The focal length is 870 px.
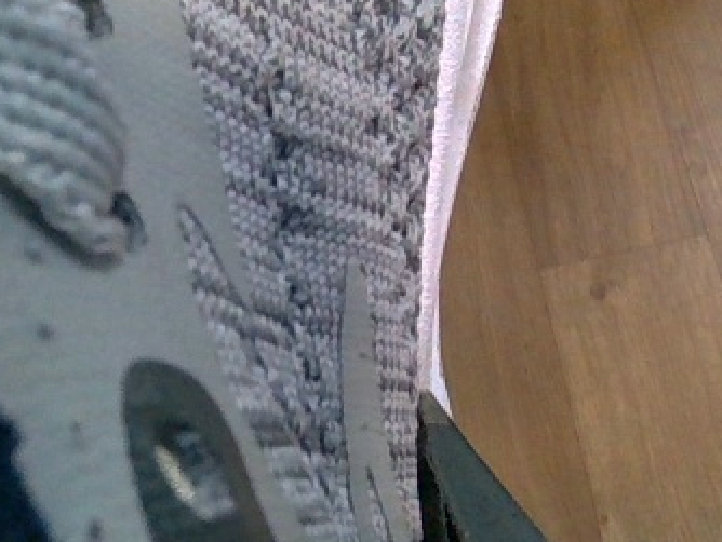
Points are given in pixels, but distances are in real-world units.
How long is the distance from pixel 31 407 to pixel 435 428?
0.145 feet

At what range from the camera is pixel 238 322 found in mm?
65

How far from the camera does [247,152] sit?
0.070 m

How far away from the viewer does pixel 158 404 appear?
0.184 ft

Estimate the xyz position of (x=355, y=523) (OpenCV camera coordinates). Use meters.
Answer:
(-0.001, 0.021, 0.072)

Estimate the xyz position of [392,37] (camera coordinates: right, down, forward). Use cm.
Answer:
(0.3, -2.4, 8.7)

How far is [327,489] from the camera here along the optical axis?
2.77 inches

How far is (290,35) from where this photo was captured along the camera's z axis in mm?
75

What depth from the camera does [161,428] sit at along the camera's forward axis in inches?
2.19

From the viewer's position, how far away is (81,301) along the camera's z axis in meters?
0.054

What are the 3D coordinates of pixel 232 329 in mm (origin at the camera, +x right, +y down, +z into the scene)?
(-10, 4, 65)

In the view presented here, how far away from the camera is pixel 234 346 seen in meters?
0.064

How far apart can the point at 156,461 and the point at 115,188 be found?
0.060 ft

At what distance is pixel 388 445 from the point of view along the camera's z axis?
0.264ft
